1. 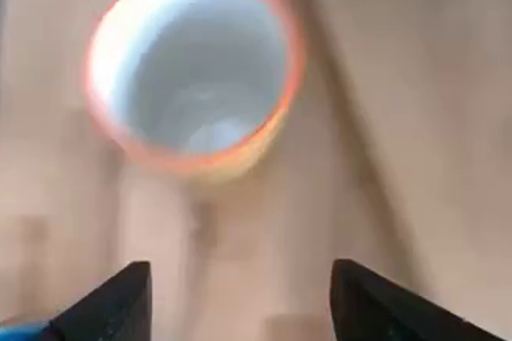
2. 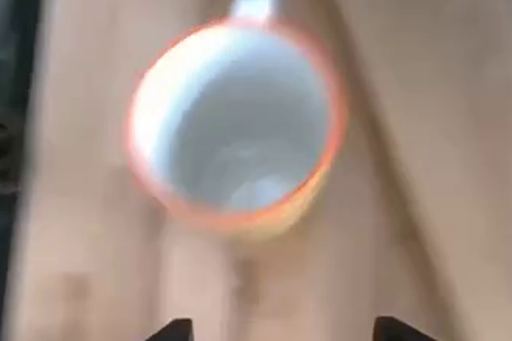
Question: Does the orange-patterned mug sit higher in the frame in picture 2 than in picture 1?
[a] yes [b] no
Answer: [b]

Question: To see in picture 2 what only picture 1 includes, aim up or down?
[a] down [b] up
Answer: [a]

